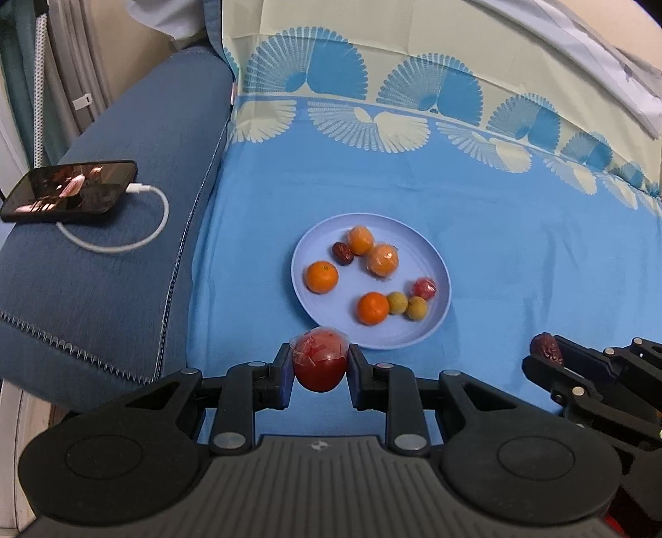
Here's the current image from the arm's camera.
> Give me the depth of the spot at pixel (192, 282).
It's 35.6 centimeters away.
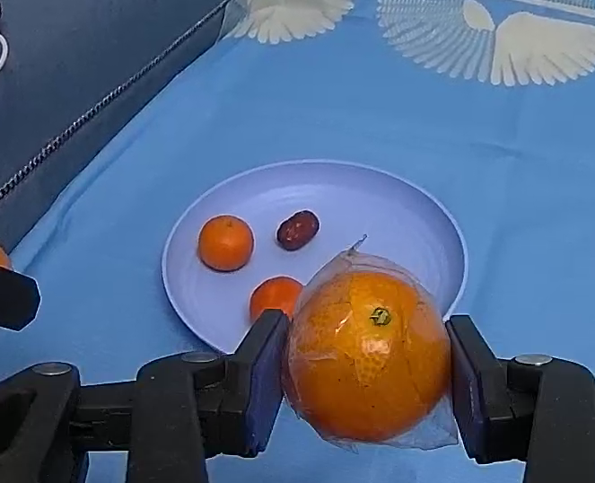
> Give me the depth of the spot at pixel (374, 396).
It's 11.9 centimeters away.
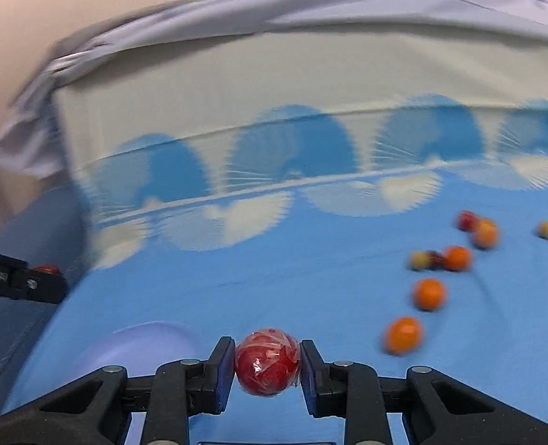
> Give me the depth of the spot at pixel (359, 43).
It's 64.6 centimeters away.
